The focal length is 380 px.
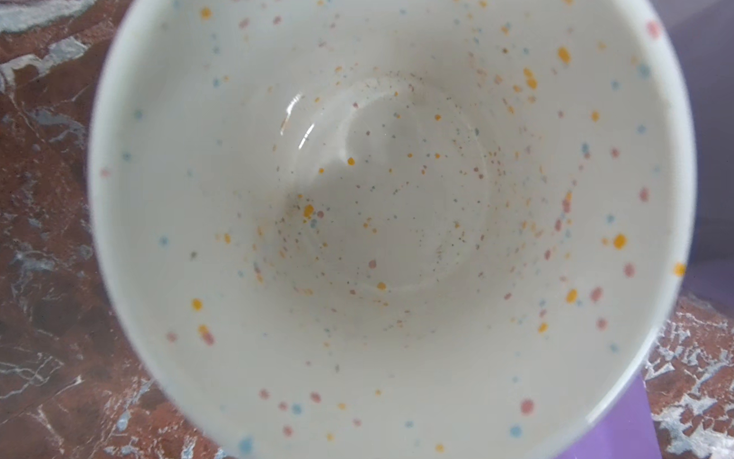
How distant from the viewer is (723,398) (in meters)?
0.159

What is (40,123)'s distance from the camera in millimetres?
157

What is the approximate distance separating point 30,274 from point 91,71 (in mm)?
81

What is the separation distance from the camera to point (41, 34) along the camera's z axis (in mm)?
152

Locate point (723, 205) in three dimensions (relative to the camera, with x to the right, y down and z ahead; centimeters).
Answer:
(6.8, -0.4, 6.7)

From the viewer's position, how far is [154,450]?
0.568 ft

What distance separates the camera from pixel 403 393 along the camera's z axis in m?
0.079

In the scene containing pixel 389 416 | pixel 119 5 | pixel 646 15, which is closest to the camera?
pixel 646 15

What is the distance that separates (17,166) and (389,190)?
0.149 metres

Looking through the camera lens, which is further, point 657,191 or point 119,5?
point 119,5

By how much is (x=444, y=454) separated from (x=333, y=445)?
0.72 inches

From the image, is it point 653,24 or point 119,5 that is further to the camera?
point 119,5

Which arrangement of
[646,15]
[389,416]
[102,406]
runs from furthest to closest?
[102,406]
[389,416]
[646,15]

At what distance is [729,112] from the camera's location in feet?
0.209

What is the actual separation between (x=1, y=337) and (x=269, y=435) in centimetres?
17.0

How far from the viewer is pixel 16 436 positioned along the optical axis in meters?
0.175

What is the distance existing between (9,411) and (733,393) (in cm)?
30.9

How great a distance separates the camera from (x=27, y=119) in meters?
0.157

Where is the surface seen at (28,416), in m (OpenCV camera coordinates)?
(-0.139, 0.071, 0.173)

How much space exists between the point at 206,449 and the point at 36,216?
113 mm

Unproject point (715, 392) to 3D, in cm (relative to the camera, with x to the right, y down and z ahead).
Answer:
(15.4, 6.7, 15.8)

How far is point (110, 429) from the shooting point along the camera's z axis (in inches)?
6.79
